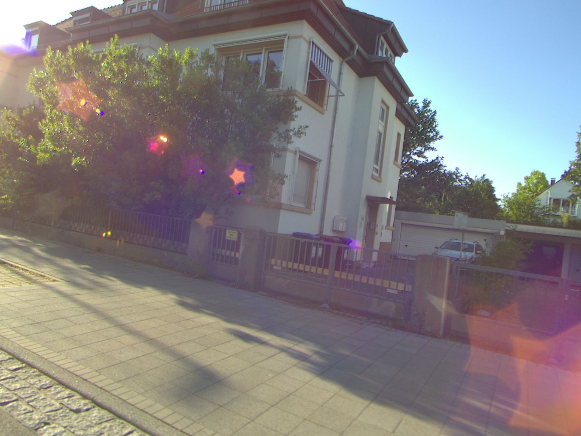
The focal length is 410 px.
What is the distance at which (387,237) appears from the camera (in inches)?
788

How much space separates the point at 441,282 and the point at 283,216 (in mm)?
5770

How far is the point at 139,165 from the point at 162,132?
74.1 inches

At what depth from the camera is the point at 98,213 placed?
34.9ft

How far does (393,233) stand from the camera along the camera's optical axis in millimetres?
24888

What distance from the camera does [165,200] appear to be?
420 inches

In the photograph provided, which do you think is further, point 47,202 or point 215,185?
point 47,202

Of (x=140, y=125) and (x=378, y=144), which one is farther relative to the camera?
(x=378, y=144)

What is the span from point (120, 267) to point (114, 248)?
61.1 inches

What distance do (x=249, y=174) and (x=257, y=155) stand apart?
6.76ft

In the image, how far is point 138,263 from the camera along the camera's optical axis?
9.27 metres

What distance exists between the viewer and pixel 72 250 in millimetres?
9817

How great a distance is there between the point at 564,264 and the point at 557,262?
6.38 feet

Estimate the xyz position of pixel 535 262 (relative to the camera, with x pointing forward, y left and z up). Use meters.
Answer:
(25.68, -15.00, -2.64)

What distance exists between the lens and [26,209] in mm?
12494

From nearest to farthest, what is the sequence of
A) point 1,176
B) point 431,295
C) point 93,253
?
point 431,295 < point 93,253 < point 1,176

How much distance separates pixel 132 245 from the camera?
963 cm

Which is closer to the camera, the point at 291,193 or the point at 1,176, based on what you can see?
the point at 291,193

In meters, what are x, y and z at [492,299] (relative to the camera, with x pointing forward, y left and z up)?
(8.65, -4.18, -1.62)

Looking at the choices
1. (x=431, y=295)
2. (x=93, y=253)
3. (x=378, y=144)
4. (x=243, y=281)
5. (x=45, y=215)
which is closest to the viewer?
(x=431, y=295)

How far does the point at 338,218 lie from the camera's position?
14.3m

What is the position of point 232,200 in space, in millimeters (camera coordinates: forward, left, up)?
(11909, 1704, 480)

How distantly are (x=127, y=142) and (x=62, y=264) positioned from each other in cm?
297
